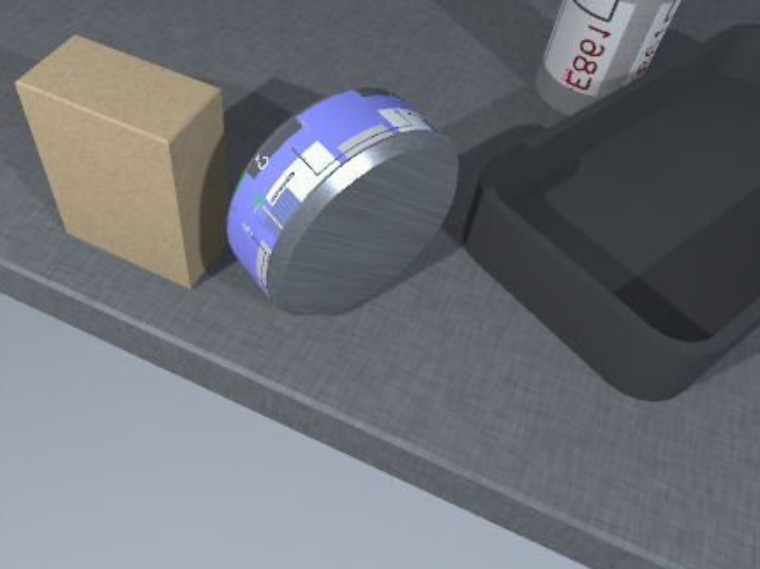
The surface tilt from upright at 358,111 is 86 degrees.
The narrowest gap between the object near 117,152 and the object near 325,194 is 0.015 m.
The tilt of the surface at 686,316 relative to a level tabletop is 0 degrees.
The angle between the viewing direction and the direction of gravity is 37 degrees.
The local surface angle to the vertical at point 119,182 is 0 degrees.
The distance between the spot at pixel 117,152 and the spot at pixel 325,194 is 0.076 m.
